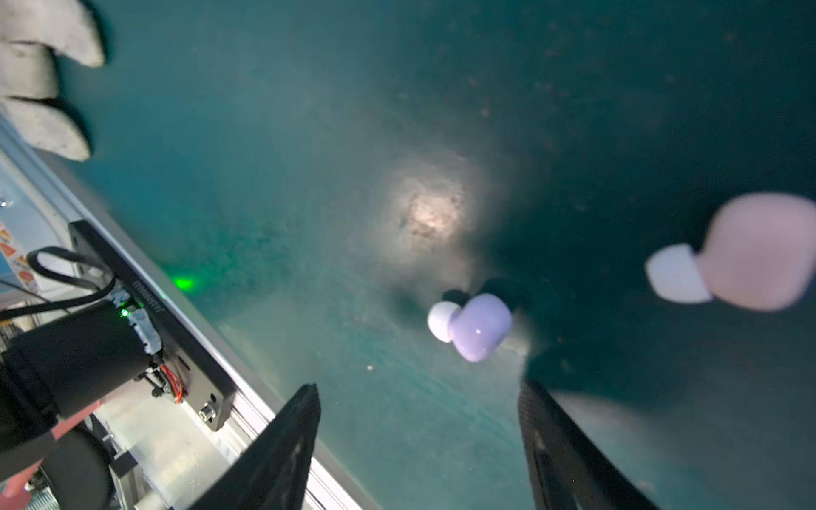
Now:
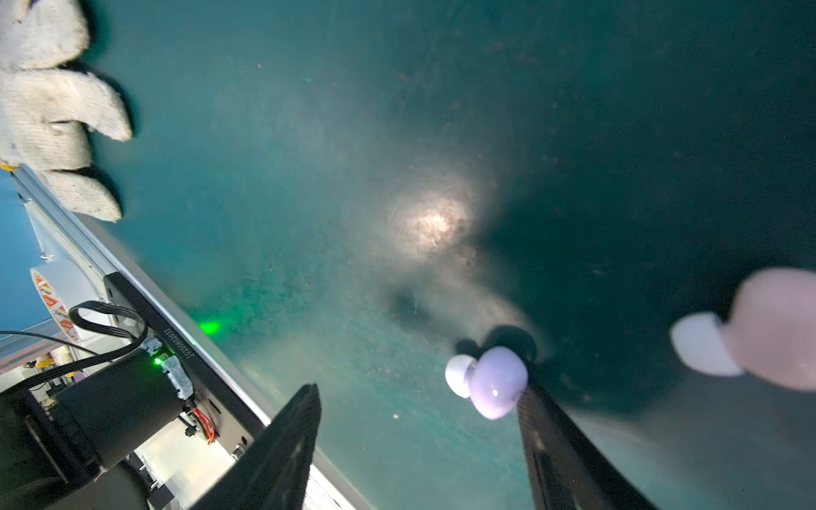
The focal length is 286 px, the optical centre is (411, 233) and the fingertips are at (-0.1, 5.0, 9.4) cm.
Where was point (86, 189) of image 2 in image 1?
[50, 122]
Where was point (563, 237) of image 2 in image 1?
[550, 171]
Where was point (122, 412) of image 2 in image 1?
[83, 362]
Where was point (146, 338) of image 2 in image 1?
[113, 289]
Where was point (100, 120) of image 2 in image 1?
[68, 40]
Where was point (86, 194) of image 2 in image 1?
[51, 127]
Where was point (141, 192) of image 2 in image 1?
[112, 128]
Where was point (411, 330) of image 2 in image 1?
[391, 276]
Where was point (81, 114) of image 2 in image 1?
[47, 35]
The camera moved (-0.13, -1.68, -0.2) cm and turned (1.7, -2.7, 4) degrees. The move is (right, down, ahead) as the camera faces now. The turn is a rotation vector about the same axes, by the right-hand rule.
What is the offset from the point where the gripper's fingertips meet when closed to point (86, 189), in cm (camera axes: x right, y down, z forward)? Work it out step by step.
In image 1: (50, 122)
Lens distortion: small, but non-square pixels can throw off triangulation
Estimated depth ≈ 19.8 cm
Right of the camera ≈ -22.6 cm
Down from the camera ≈ -2.7 cm
Offset = (right, down, depth) − fingertips = (-22.6, -2.7, 19.8) − (-0.1, 5.0, 9.4) = (-22.5, -7.7, 10.4) cm
If I closed now, would that point be between the fingertips? no
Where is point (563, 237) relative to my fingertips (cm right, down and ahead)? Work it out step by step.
In image 1: (550, 171)
Lens distortion: small
Without the rotation = (550, 171) rotated by (-1.7, 2.7, -4) degrees = (562, 168)
Shift in y = 168 − 237 = -69 px
Pixels from centre = 168 − 233 = -65 px
Depth = (focal length × move down − pixels from centre × move ahead) ÷ shift = (286 × (-1.68) − (-65) × (-0.2)) ÷ (-69) = (-480.48 − 13) ÷ (-69) = -493.48 ÷ (-69) = 7.2 cm
Right of the camera = (x − centre x) × depth ÷ focal length = (563 − 411) × 7.2 ÷ 286 = 3.8 cm
Down from the camera = (y − centre y) × depth ÷ focal length = (237 − 233) × 7.2 ÷ 286 = 0.1 cm
Offset = (right, down, depth) − fingertips = (3.8, 0.1, 7.2) − (-0.1, 5.0, 9.4) = (3.9, -4.9, -2.2) cm
If I closed now, would that point be between the fingertips? no
